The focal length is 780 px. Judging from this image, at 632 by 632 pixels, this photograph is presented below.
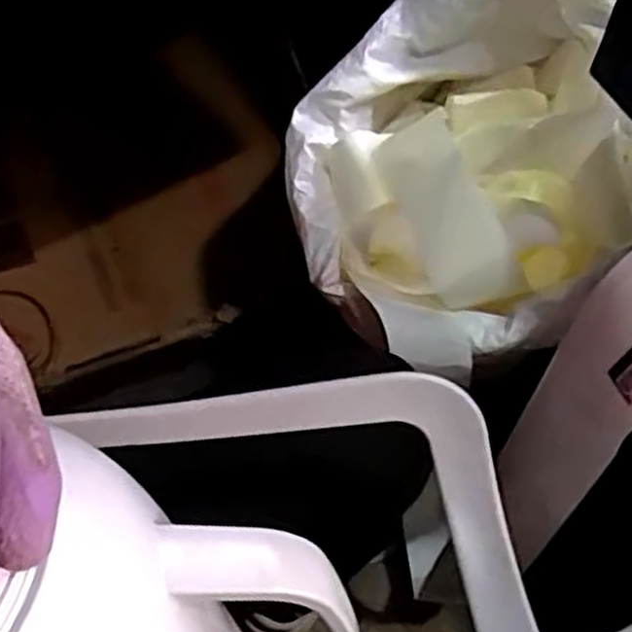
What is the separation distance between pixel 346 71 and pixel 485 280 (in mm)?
225

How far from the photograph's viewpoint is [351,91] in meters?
0.721

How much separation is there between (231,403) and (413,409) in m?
0.076

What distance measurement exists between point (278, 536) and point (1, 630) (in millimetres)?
106

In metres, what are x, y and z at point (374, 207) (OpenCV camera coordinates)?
(0.053, -0.096, 0.708)

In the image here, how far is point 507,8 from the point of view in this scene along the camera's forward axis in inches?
33.92

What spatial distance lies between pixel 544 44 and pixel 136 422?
76.1 centimetres

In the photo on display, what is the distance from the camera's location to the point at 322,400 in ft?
1.026

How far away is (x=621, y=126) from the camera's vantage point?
0.660m

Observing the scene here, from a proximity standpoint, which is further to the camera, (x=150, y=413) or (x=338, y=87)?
(x=338, y=87)

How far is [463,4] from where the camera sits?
2.457 feet

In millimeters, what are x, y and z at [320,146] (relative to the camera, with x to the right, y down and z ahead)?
(4, -153, 725)

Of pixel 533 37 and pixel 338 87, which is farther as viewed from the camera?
pixel 533 37

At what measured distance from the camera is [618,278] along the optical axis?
1.315ft

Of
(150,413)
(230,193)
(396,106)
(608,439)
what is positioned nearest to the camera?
(150,413)

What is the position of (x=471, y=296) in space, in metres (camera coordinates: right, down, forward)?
(0.134, -0.016, 0.673)

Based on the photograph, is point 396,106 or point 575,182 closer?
point 575,182

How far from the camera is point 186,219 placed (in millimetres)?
1041

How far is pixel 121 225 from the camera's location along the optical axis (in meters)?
1.034

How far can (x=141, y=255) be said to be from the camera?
1014mm

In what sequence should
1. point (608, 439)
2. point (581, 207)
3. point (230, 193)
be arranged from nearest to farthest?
point (608, 439)
point (581, 207)
point (230, 193)

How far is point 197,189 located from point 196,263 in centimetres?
11.6

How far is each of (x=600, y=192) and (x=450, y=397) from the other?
0.445 meters
